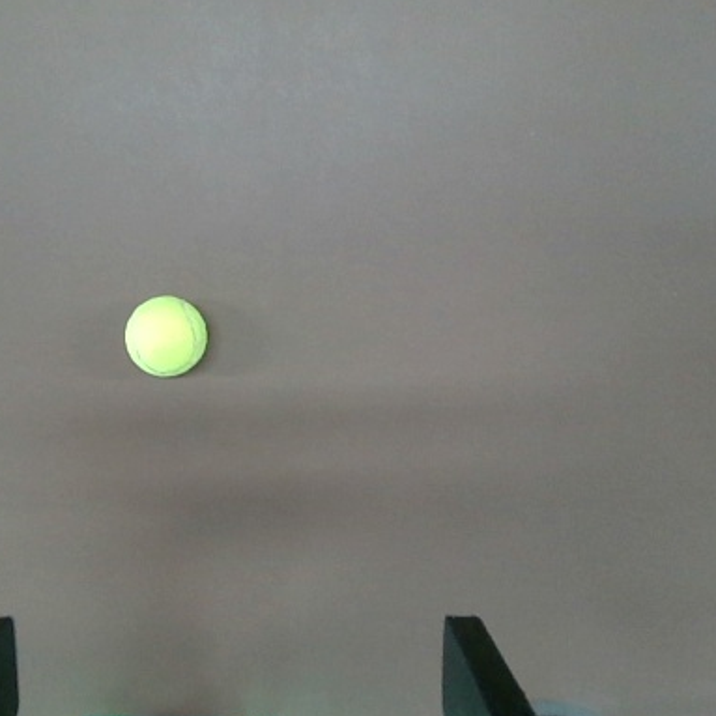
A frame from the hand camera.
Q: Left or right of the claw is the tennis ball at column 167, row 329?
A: Left.
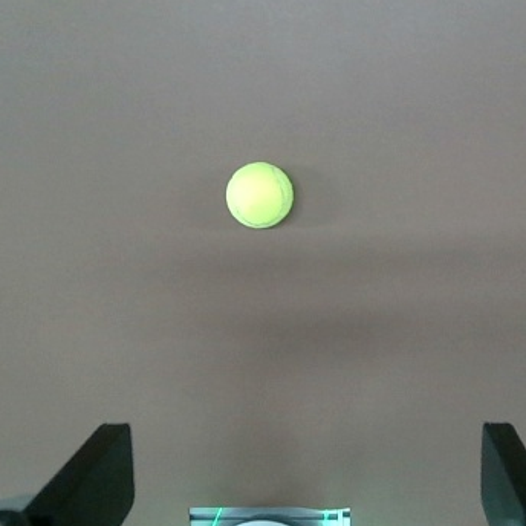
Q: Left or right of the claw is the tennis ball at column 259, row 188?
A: Left.
